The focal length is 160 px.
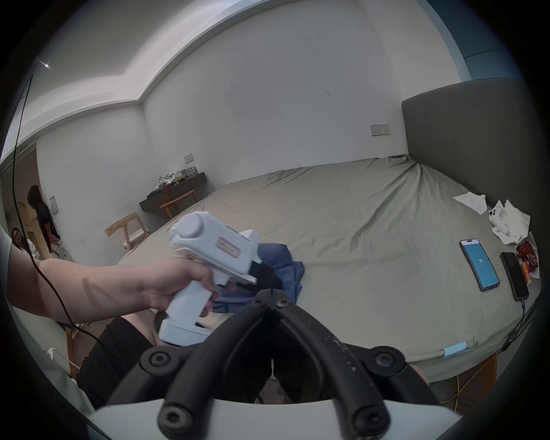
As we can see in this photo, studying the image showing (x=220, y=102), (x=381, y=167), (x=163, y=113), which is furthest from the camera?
(x=163, y=113)

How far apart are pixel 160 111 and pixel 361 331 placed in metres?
2.885

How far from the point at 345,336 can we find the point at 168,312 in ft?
0.890

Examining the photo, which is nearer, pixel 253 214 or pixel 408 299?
pixel 408 299

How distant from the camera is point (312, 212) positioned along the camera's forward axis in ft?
2.073

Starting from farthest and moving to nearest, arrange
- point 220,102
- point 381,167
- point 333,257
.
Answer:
point 220,102, point 381,167, point 333,257

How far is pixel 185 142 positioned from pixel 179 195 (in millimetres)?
775

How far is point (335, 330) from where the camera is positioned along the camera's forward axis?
0.229 metres

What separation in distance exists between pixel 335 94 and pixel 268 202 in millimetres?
1137

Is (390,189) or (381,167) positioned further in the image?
(381,167)

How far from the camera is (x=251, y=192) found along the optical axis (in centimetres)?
116.7

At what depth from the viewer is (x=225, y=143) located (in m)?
1.618

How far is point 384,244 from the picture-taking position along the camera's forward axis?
0.363 metres

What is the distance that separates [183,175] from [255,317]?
7.084ft

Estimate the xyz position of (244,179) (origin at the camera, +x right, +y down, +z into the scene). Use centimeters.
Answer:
(-34.0, -45.3, 175.1)

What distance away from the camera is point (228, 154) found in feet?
5.498

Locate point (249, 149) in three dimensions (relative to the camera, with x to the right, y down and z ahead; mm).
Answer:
(-261, -733, 1575)

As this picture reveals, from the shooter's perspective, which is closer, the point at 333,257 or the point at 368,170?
the point at 333,257

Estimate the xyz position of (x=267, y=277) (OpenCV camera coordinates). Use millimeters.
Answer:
(-12, 94, 258)

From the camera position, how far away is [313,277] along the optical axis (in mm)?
353

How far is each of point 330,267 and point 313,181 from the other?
747mm

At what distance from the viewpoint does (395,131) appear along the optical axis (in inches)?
40.21

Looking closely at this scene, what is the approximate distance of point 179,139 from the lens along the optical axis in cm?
176.6
